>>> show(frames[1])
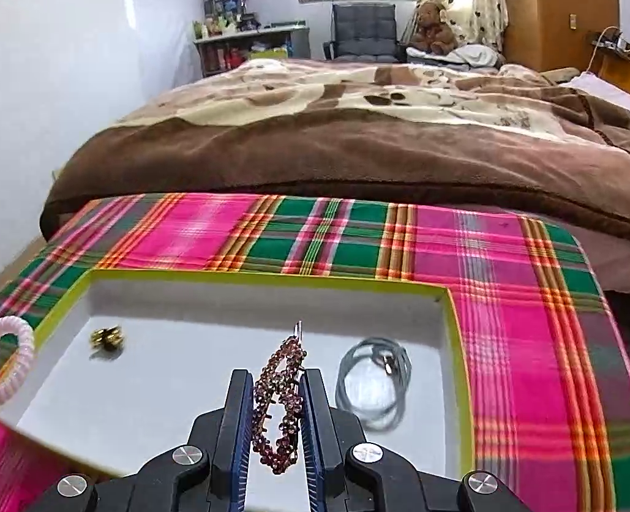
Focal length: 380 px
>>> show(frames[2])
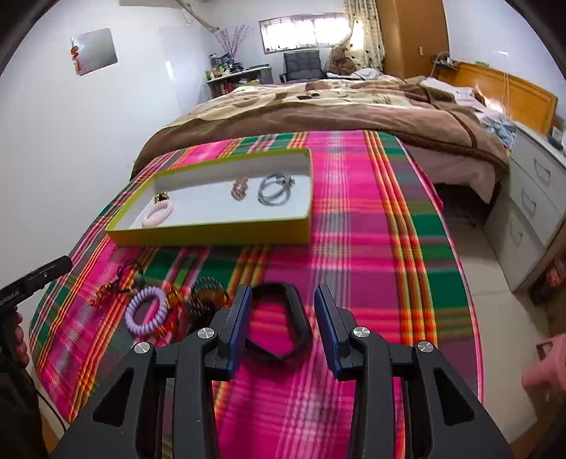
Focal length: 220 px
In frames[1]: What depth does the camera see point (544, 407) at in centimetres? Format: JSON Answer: {"result_cm": 18.8}
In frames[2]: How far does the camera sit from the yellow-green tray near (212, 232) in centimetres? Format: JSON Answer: {"result_cm": 20.6}
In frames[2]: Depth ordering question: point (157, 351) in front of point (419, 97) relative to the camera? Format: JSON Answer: {"result": true}
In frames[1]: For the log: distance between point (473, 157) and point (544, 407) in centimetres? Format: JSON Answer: {"result_cm": 58.4}
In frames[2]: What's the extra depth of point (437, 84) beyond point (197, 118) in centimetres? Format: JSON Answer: {"result_cm": 20.4}
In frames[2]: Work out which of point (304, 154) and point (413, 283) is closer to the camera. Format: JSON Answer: {"result": "point (413, 283)"}
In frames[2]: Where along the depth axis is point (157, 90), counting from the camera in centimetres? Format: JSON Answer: {"result_cm": 144.0}
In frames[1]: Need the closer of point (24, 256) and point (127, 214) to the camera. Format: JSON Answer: {"result": "point (127, 214)"}
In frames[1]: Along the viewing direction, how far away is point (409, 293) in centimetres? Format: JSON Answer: {"result_cm": 24.2}
